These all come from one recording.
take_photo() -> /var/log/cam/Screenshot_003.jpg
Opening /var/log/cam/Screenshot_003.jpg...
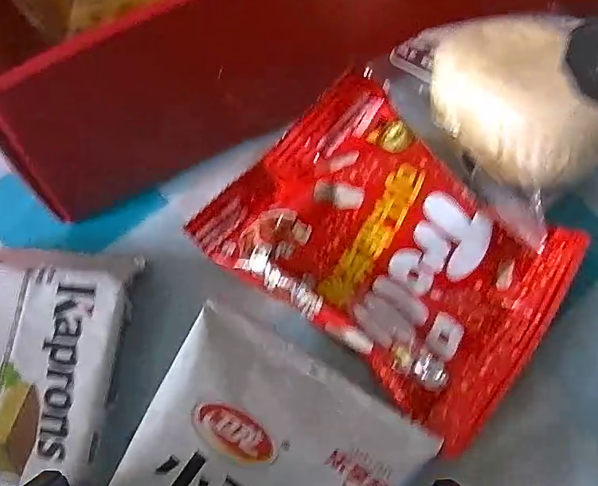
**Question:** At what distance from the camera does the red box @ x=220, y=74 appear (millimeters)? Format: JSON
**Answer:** {"result_mm": 161}

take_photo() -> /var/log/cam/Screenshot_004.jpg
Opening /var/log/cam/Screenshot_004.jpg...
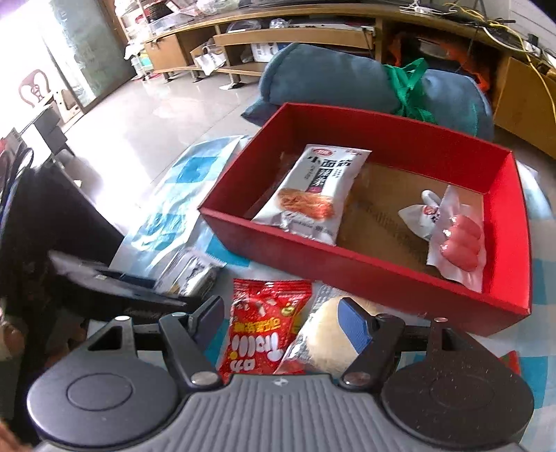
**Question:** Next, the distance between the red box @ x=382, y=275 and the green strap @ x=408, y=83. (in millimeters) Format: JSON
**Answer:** {"result_mm": 296}

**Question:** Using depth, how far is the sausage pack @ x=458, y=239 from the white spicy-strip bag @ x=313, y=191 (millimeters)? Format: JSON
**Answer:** {"result_mm": 144}

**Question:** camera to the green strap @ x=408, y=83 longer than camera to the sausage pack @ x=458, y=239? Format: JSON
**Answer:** {"result": true}

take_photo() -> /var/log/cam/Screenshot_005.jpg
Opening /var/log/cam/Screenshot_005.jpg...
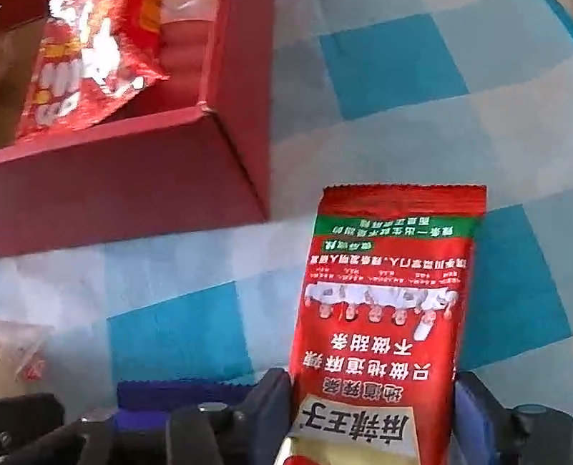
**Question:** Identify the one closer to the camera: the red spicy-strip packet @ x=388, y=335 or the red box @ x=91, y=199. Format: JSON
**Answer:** {"result": "red spicy-strip packet"}

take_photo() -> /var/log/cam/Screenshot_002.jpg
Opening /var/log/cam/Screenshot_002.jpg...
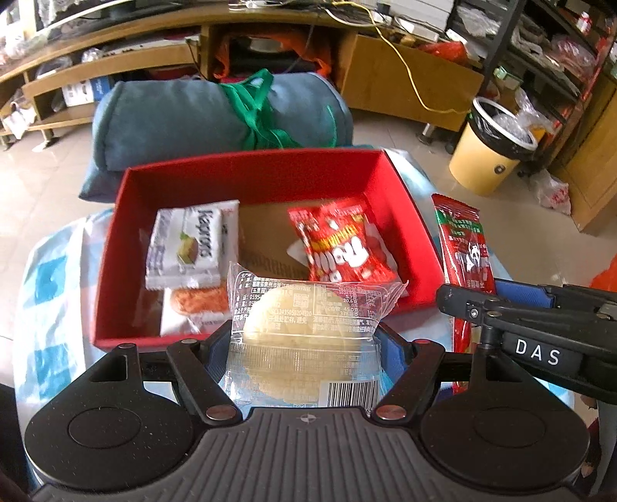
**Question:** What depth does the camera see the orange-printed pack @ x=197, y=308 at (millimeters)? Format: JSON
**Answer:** {"result_mm": 197}

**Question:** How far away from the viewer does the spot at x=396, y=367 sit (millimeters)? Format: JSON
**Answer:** {"result_mm": 106}

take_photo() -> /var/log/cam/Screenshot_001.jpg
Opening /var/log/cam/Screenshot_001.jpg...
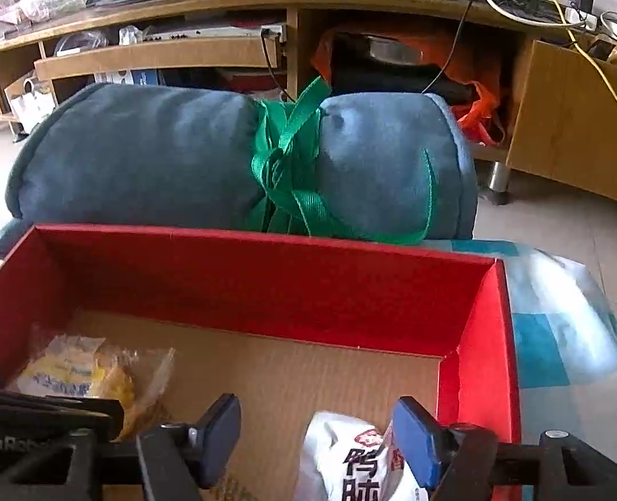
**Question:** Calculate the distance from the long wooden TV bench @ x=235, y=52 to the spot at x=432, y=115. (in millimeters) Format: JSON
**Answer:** {"result_mm": 494}

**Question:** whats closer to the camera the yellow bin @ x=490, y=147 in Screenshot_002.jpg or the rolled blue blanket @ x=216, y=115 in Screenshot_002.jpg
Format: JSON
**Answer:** {"result": "rolled blue blanket"}

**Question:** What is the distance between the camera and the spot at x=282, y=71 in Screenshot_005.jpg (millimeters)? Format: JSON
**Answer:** {"result_mm": 238}

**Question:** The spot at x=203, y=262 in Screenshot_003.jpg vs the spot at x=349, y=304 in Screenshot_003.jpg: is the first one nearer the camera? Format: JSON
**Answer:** {"result": false}

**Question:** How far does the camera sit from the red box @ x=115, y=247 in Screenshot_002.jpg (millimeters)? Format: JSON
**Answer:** {"result_mm": 210}

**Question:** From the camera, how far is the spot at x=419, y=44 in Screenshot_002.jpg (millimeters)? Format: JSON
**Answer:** {"result_mm": 602}

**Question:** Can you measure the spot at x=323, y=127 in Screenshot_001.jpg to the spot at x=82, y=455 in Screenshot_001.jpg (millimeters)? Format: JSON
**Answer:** {"result_mm": 309}

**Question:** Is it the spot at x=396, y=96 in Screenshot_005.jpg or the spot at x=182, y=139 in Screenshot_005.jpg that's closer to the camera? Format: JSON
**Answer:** {"result": "spot at x=182, y=139 in Screenshot_005.jpg"}

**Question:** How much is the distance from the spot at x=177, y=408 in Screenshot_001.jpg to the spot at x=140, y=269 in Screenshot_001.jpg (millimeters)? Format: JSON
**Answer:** {"result_mm": 84}

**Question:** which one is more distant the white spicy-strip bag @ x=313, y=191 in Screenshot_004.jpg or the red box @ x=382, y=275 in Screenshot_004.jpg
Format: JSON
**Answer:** {"result": "white spicy-strip bag"}

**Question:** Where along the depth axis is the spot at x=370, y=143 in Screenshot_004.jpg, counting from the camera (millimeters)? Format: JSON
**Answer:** {"result_mm": 280}

